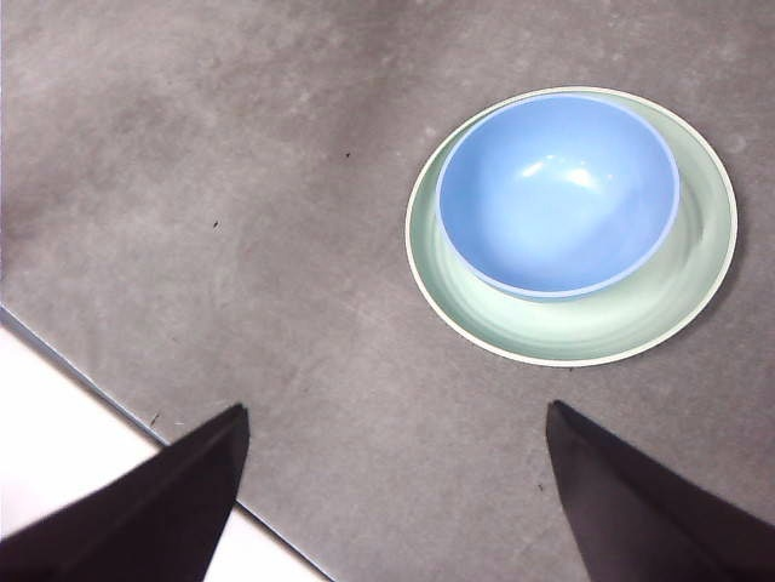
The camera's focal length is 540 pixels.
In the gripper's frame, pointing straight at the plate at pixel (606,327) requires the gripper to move down.
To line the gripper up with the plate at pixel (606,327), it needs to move 12.7 centimetres right.
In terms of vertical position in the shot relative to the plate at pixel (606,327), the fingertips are further down.
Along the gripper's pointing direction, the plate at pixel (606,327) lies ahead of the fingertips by 19.9 centimetres.
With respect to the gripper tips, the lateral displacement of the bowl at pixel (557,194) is 11.1 centimetres right.
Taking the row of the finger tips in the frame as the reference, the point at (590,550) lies below it.
